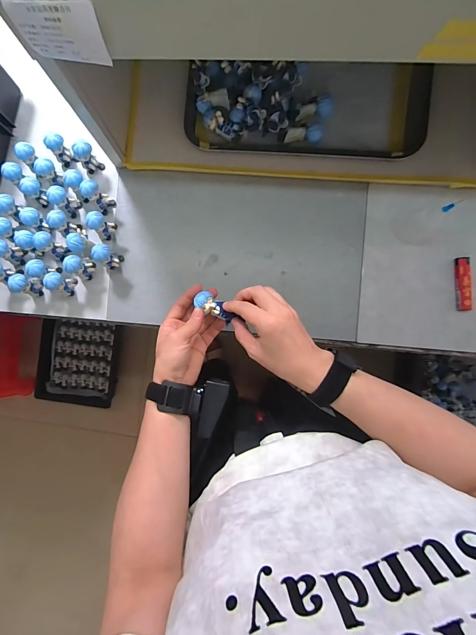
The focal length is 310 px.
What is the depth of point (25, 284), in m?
0.471
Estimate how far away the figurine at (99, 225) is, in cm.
47.6
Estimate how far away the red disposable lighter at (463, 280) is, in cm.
45.7
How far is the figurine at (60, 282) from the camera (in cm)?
48.1
